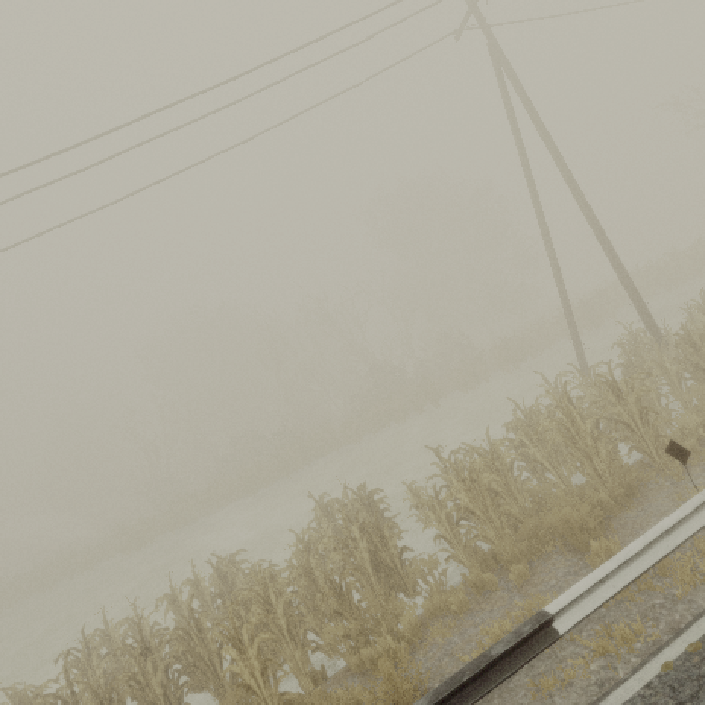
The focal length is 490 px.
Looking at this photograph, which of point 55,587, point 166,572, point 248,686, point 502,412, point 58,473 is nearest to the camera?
point 248,686

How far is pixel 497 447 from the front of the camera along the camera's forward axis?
8.56 meters

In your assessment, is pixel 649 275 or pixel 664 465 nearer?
pixel 664 465

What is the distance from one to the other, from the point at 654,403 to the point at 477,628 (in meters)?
6.34

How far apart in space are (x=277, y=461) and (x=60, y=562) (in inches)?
705

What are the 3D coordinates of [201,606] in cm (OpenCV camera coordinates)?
(-352, 593, 1123)

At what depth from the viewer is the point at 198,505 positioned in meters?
31.3

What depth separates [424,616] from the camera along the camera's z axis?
744 cm

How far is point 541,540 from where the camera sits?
24.8 ft

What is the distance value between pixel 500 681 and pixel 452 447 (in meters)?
14.2

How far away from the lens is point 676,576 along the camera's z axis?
5438 millimetres

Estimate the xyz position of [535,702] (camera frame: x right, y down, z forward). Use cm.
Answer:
(181, 349, 483)

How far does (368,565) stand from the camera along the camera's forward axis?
8.56 meters

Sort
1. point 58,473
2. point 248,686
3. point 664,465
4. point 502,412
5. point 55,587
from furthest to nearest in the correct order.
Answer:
point 58,473 > point 55,587 > point 502,412 > point 664,465 > point 248,686

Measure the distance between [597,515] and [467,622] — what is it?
247 cm

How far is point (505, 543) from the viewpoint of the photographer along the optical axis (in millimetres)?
7607

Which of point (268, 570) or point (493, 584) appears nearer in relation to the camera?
point (493, 584)

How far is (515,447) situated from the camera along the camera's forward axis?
10.6 m

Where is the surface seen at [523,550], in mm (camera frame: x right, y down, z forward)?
(2603, 3038, 7430)

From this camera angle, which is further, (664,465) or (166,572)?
(166,572)
